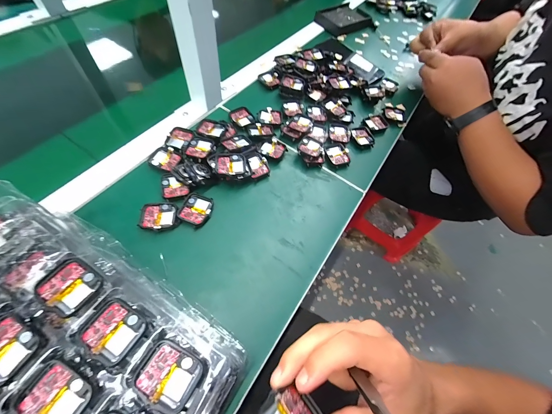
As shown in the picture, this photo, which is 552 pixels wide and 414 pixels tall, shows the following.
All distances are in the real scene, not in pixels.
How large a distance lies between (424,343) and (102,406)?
3.793 feet

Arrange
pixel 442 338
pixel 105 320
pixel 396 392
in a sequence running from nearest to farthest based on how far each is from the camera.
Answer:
pixel 396 392
pixel 105 320
pixel 442 338

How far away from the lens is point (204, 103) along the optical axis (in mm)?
401

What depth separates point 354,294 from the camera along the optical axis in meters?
1.03

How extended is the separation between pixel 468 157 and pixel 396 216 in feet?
3.08

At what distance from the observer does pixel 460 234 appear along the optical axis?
49.97 inches

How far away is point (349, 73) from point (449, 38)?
0.19m

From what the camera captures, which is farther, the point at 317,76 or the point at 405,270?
the point at 405,270

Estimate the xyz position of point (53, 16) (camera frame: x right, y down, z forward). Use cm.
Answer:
(-48.4, -41.3, 50.7)

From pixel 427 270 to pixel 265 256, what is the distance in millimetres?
1158

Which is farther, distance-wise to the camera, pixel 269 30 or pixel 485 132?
pixel 269 30

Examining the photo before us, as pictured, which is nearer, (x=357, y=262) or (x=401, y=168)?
(x=401, y=168)

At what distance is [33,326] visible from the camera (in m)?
0.18

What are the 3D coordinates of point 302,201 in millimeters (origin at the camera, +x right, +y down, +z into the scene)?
(39, -8, 349)

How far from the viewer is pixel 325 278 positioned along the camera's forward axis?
3.407ft

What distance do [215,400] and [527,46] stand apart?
2.406 feet

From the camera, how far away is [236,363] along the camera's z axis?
22.6cm

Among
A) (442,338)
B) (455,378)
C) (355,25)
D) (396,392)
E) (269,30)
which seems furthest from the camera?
(269,30)

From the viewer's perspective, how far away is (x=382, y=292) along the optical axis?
105.0cm

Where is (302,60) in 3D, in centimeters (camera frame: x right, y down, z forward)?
(5.3, -29.1, 46.4)

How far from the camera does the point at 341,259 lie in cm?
109.5

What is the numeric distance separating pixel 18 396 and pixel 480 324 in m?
1.46

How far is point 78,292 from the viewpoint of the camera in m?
0.20
